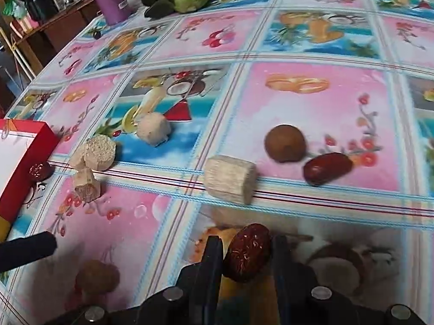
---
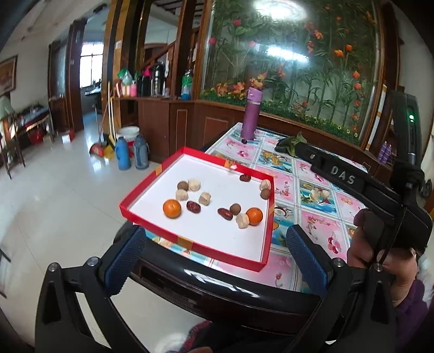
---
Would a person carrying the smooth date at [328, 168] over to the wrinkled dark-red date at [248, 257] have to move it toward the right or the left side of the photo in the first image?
left

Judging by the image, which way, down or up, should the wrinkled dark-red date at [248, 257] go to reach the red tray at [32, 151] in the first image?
up

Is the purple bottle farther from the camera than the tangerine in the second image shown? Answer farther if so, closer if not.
farther

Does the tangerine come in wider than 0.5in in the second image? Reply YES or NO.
YES

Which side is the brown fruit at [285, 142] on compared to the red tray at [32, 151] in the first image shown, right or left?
right

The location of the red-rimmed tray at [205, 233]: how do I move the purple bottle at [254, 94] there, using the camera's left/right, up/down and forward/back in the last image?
left 6.7in; down 16.7in; back 12.4in

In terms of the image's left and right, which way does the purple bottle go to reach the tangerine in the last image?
left

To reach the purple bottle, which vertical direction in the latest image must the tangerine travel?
up

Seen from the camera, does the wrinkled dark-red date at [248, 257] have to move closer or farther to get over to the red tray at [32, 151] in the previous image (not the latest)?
farther

